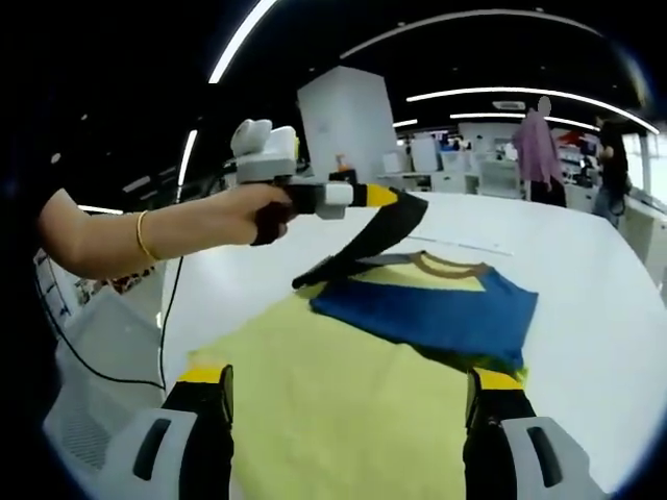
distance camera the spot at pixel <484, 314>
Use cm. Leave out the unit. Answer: 22.5
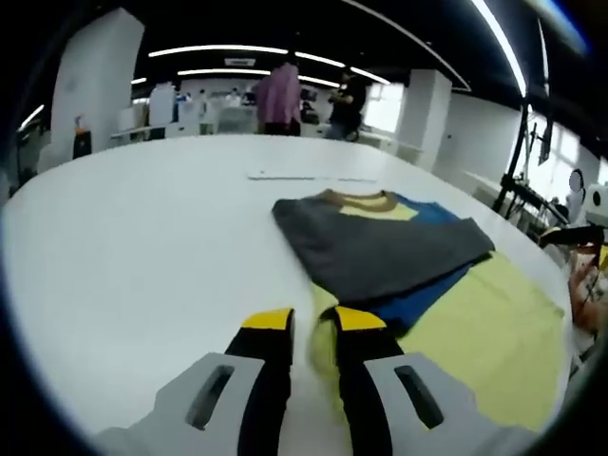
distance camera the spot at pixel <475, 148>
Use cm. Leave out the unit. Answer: 326.0
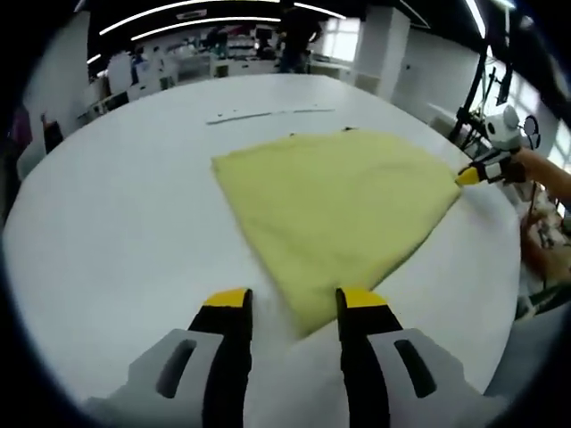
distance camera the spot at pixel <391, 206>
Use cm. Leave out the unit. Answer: 19.0
